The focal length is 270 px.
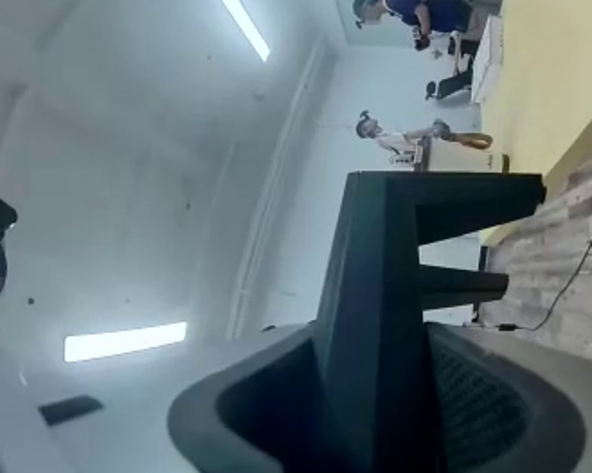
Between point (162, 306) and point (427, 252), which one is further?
point (162, 306)

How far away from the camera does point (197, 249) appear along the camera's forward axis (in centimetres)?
401.2

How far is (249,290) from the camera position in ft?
11.503

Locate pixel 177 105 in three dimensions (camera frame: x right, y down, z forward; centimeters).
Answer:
(-149.1, -149.9, 306.8)

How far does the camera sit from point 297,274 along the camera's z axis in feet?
12.336

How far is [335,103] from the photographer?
12.300ft

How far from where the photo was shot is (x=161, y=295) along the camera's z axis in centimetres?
361.5

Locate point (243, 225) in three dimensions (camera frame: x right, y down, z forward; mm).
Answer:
(-667, -131, 3584)

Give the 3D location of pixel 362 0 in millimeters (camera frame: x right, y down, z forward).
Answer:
(455, -2032, 1785)

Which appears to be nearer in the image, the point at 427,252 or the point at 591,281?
the point at 591,281

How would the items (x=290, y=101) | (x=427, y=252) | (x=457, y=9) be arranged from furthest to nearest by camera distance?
1. (x=290, y=101)
2. (x=427, y=252)
3. (x=457, y=9)

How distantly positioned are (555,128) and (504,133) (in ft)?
0.837

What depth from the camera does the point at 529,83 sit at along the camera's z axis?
30.4 cm

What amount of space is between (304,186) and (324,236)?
30.41 inches

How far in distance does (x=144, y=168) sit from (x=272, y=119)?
168.7 centimetres

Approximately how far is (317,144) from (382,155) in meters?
0.972

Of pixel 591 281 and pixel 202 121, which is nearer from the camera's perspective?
pixel 591 281

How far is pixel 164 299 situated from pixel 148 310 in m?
0.265

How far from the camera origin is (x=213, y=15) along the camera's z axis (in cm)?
284.1

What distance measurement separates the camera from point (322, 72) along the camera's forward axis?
3.847 meters

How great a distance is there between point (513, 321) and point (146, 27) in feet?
14.350

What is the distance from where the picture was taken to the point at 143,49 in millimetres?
2444

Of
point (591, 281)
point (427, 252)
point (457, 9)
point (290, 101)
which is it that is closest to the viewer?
point (591, 281)
